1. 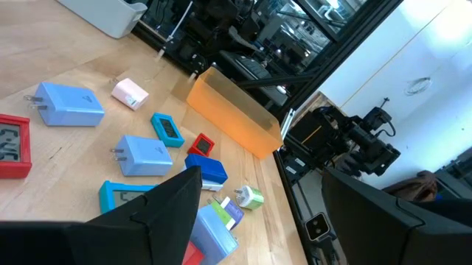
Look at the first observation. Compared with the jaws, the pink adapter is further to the left in the image.
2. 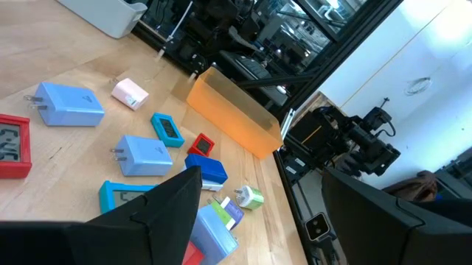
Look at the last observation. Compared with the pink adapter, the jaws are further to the right in the image.
